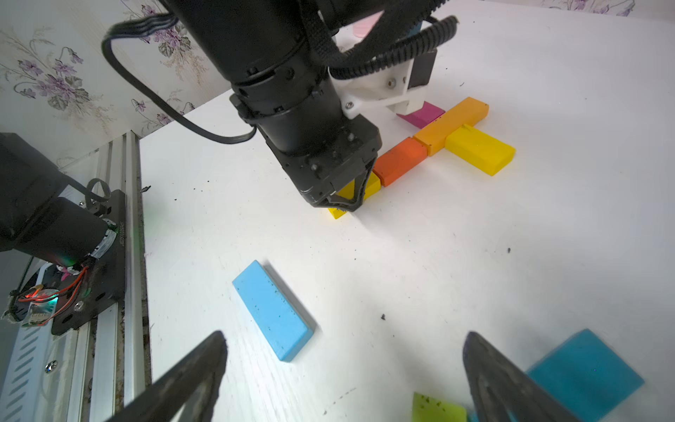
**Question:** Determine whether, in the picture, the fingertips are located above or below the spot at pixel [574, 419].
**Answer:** above

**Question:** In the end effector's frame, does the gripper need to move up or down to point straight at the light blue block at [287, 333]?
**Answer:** down

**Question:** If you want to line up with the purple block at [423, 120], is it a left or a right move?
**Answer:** right

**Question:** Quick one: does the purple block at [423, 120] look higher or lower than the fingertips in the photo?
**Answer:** higher

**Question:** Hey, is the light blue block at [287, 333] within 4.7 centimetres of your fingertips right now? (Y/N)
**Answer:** N

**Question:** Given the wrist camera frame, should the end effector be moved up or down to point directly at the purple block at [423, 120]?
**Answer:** up

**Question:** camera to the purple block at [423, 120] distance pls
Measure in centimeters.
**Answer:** 29.1 centimetres

